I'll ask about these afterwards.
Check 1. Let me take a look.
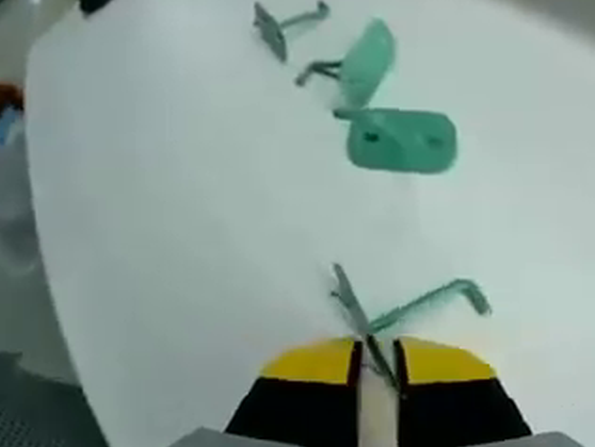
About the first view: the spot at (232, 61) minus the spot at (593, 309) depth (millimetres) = 121
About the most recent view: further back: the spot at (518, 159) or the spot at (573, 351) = spot at (518, 159)
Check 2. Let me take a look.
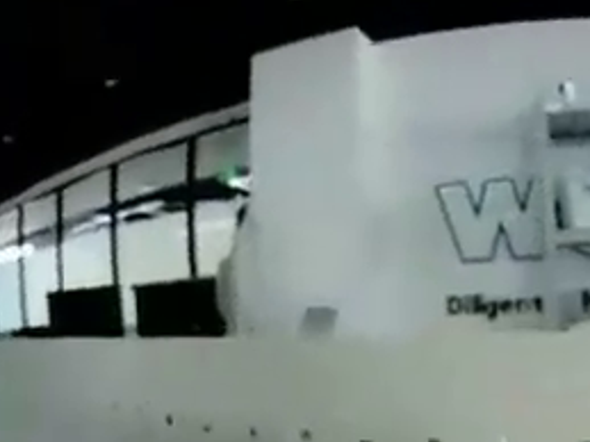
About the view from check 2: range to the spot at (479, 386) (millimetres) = 141
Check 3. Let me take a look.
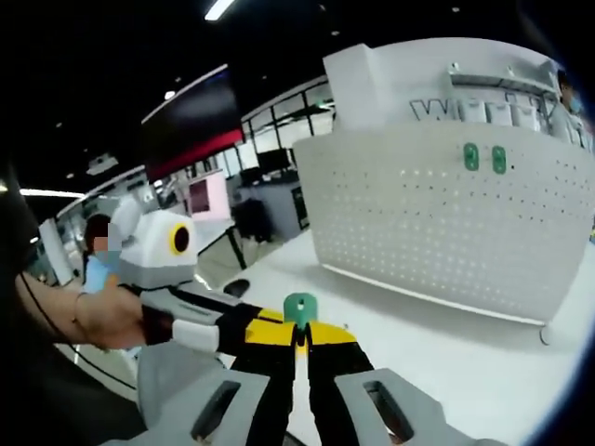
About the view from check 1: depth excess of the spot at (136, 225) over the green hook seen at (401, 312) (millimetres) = 68
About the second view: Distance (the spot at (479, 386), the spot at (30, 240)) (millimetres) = 5992
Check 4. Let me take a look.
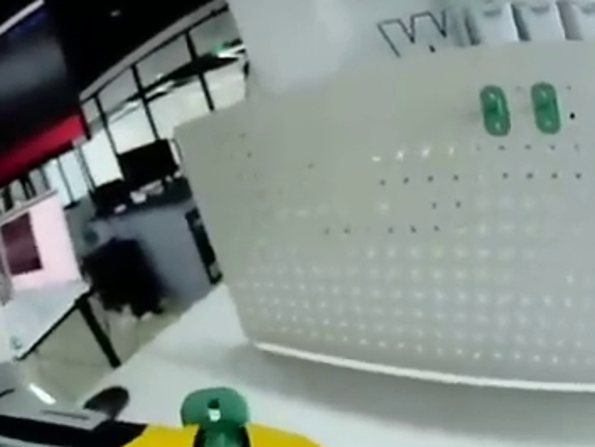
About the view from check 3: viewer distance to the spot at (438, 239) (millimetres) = 304
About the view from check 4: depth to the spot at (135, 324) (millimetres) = 2449
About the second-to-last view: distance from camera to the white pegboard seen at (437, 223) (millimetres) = 296
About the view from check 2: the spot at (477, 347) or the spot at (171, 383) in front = spot at (477, 347)
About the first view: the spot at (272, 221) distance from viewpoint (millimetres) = 167
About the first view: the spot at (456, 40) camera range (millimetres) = 168
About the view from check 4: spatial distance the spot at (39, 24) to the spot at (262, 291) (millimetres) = 672
